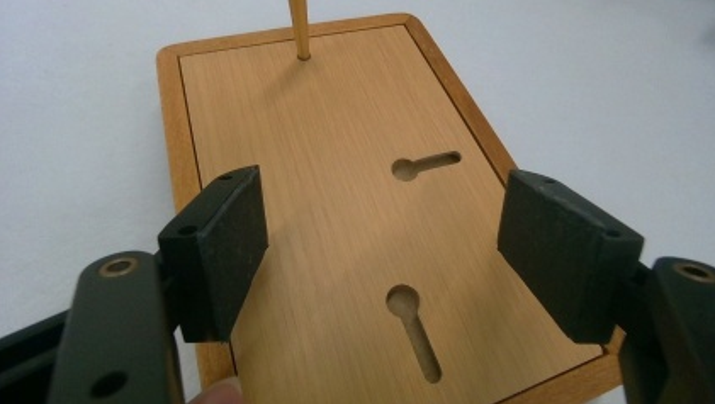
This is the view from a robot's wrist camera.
For this image, determine the depth of the spot at pixel (459, 133). Use mm. Number only. 147
Find the real distance, not the image one, between the spot at pixel (612, 87) and the spot at pixel (211, 260). Use mm. Number only. 224
what depth is the spot at pixel (612, 87) at
Use mm. Number only. 200
closer one? the spot at pixel (557, 267) / the spot at pixel (393, 350) spot at pixel (557, 267)
